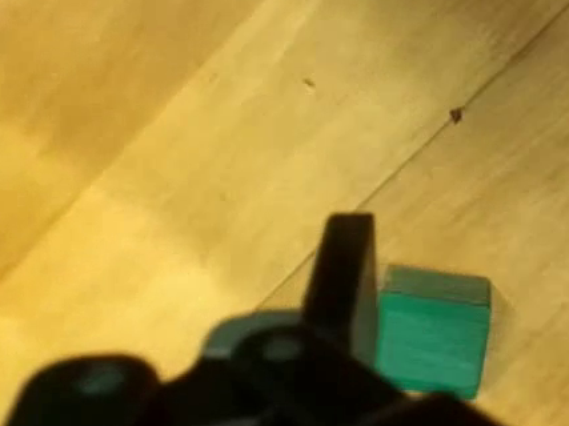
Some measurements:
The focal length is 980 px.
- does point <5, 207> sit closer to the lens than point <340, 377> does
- no
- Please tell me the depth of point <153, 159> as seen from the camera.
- 38.5 cm
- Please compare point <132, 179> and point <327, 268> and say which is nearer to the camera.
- point <327, 268>
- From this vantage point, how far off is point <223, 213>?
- 38.5 cm
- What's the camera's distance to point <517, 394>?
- 37.8 cm
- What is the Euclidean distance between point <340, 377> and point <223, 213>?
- 27.8 cm
